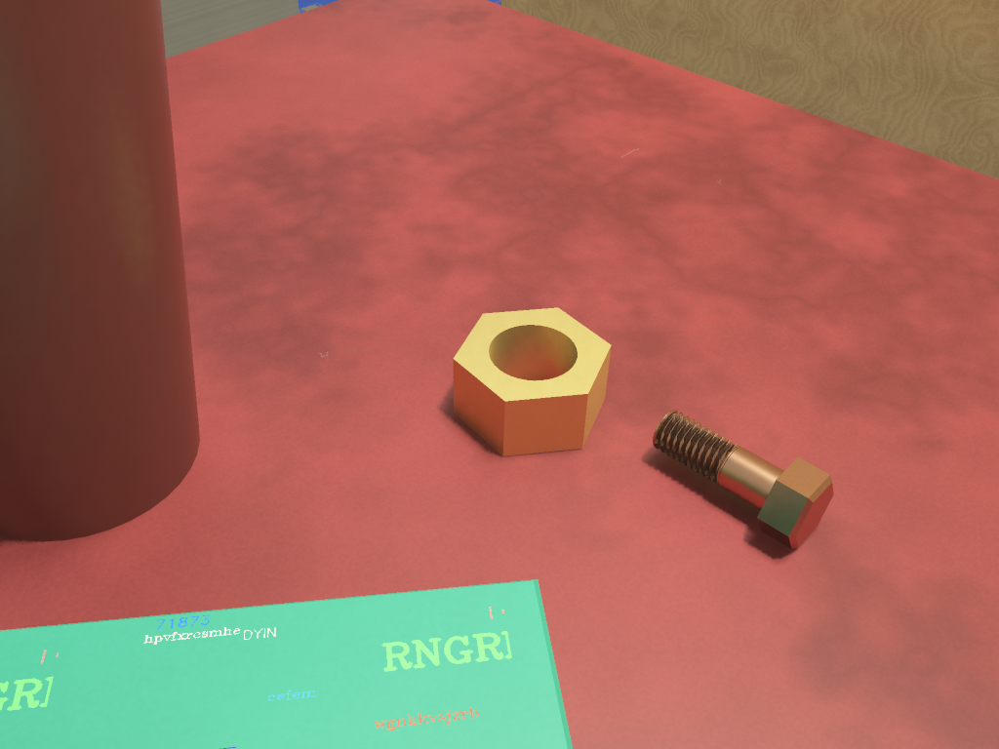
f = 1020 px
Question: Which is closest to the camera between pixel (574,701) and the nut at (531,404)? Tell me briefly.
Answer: Pixel (574,701), by the look of it.

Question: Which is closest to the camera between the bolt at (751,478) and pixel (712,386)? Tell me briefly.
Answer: The bolt at (751,478), by the look of it.

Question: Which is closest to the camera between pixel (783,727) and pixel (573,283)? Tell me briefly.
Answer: Pixel (783,727), by the look of it.

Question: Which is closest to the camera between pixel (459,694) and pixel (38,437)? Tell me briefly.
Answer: Pixel (459,694), by the look of it.

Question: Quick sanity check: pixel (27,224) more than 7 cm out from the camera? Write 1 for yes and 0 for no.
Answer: 1

